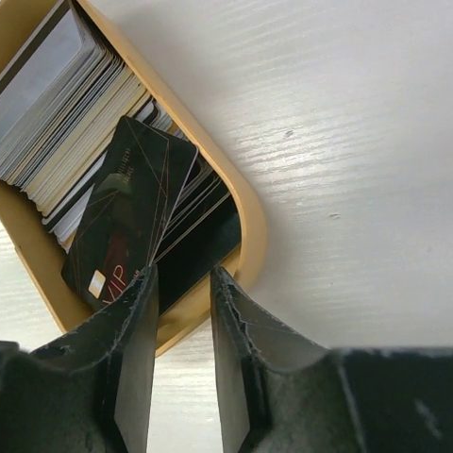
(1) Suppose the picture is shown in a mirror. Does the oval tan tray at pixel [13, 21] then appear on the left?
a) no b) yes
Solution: a) no
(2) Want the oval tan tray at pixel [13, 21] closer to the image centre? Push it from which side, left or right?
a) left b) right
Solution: a) left
